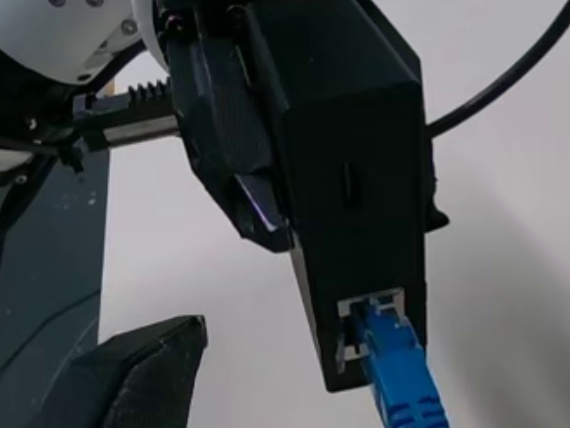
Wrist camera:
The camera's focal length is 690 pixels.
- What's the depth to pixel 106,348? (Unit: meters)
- About 0.086 meters
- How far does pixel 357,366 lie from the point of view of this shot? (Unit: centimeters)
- About 14.2 centimeters
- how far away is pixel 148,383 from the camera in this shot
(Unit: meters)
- About 0.080 meters
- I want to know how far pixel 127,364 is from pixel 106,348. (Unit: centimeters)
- About 1.0 centimeters
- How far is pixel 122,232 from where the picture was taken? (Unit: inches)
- About 18.1 inches
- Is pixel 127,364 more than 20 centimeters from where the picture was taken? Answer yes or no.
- No
